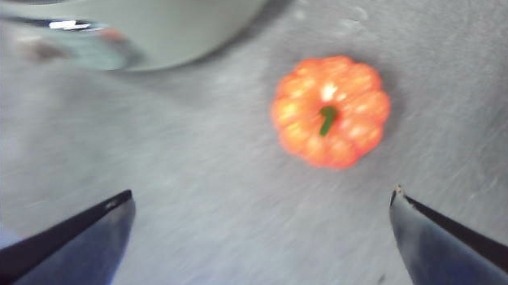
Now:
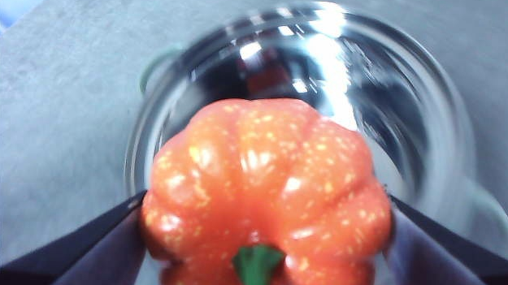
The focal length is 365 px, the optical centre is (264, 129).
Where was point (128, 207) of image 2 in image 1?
on the gripper
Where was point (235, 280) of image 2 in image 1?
moved
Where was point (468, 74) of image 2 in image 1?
out of view
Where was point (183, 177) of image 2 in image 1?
moved
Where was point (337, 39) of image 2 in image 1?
out of view
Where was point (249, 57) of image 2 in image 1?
out of view
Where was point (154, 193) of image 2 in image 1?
moved
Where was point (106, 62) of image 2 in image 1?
out of view
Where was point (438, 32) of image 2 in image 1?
out of view
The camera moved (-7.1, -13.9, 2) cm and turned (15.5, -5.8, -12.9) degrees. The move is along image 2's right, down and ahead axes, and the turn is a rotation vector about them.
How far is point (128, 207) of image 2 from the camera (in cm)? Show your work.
In image 1: it moves with the camera, so can't triangulate
Depth by eye ≈ 11.4 cm
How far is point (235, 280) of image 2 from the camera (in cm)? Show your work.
In image 1: it moved, so can't triangulate
Depth by eye ≈ 11.1 cm
